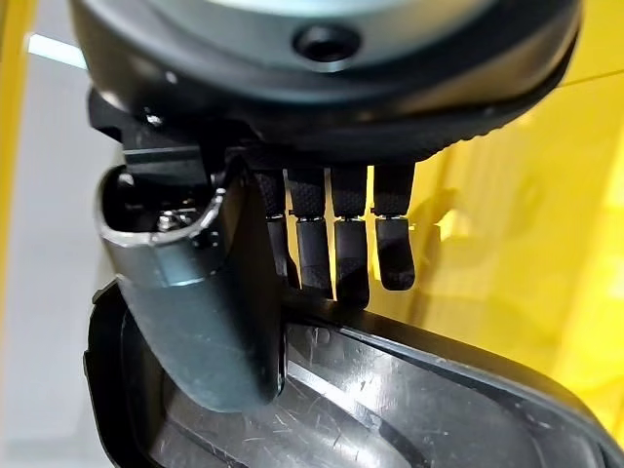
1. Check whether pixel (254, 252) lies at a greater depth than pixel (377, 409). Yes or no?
no
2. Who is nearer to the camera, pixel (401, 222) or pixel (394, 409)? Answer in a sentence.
Pixel (394, 409) is closer to the camera.
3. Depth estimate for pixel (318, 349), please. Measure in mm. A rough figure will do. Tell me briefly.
Estimated at 101 mm.
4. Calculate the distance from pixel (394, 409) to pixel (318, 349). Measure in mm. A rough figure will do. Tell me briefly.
Roughly 33 mm.
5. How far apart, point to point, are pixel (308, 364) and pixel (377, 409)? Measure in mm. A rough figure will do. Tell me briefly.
approx 29 mm
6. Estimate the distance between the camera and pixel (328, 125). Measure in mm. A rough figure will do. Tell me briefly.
About 55 mm from the camera.
